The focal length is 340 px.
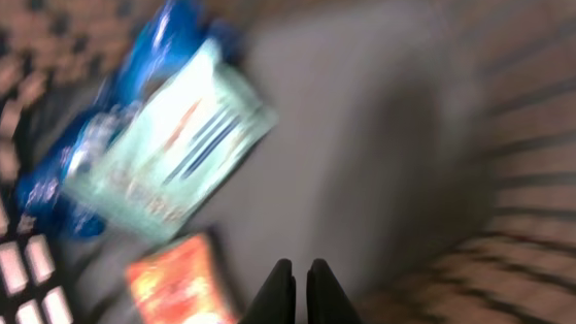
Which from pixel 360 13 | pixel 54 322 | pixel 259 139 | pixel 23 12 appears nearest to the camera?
pixel 23 12

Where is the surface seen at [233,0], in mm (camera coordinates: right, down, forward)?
(-38, -112, 230)

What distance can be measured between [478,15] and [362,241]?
0.701ft

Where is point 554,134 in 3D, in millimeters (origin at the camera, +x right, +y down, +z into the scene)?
(207, -21, 250)

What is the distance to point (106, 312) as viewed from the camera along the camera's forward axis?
245mm

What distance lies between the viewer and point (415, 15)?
0.314 meters

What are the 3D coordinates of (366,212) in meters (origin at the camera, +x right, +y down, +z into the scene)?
(0.068, 0.043, 0.290)

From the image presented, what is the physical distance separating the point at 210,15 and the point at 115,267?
0.642ft

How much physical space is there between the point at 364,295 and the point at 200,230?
0.141m

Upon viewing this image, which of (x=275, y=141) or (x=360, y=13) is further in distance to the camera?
(x=360, y=13)

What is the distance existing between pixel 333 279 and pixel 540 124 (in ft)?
0.878

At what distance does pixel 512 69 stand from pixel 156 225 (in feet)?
0.987

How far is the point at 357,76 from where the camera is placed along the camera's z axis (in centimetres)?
30.1

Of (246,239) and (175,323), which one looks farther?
(246,239)

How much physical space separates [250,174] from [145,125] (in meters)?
0.090

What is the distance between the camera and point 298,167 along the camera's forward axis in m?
0.283

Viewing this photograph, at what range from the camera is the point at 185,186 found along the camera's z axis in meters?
0.234

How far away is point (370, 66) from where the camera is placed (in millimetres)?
304

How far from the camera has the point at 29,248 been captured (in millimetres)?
218

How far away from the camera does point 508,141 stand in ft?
0.952

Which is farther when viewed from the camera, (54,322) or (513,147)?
(513,147)

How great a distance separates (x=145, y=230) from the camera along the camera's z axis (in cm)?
23.8

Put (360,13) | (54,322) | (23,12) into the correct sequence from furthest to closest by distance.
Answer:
(360,13), (54,322), (23,12)
